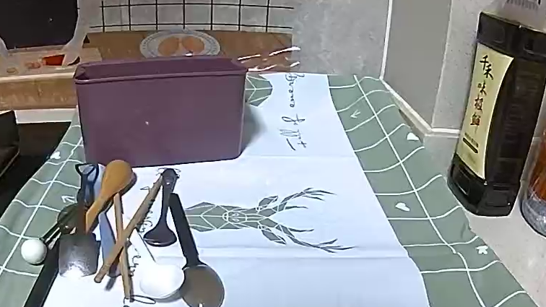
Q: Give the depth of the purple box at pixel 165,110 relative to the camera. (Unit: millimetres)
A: 468 mm
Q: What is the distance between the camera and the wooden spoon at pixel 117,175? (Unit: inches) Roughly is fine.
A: 18 in
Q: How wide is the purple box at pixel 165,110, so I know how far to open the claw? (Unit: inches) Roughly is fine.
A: 7 in
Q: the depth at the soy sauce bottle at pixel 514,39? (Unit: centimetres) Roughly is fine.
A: 33 cm
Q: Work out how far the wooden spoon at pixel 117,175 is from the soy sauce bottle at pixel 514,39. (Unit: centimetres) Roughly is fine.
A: 42 cm
